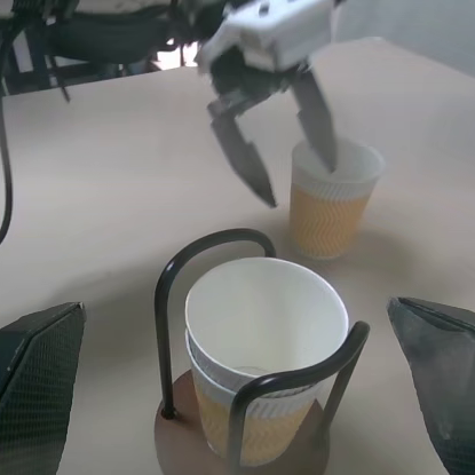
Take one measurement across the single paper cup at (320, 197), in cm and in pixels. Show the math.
Real span ≈ 6.1 cm
Endpoints: (290, 196), (367, 199)
Span in pixels = sqrt((367 - 290)^2 + (199 - 196)^2) = 77 px
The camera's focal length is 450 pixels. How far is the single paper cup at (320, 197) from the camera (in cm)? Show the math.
Distance = focal length * real span / span in pixels = 450 * 6.1 / 77 = 35.6 cm
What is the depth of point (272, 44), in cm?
23.0
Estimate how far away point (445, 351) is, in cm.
8.0
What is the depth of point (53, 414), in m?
0.080
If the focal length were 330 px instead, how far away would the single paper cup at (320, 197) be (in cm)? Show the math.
Distance = focal length * real span / span in pixels = 330 * 6.1 / 77 = 26.1 cm
